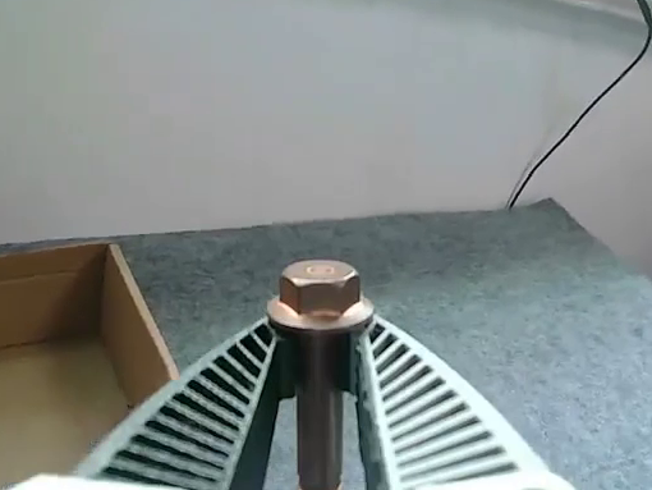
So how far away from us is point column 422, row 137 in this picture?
approx. 572 mm
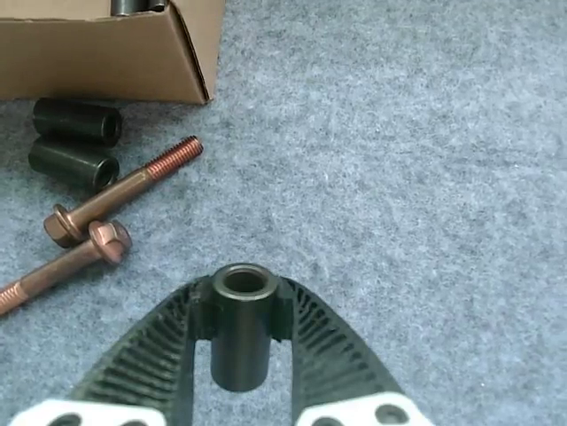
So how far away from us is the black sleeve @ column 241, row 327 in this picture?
approx. 107 mm
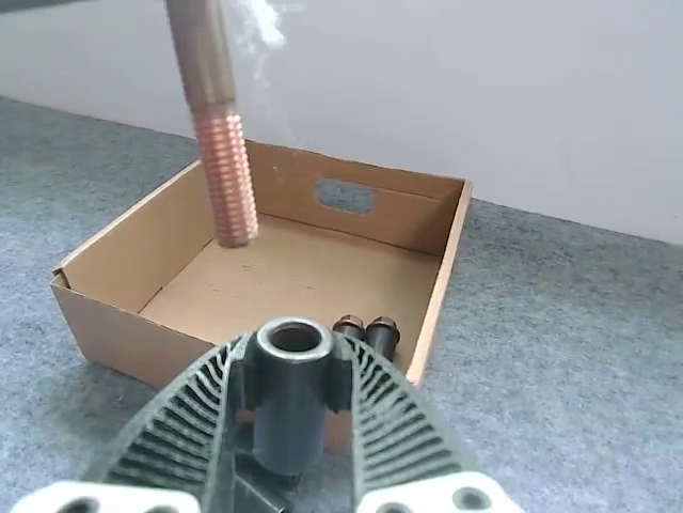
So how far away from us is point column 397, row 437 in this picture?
approx. 87 mm
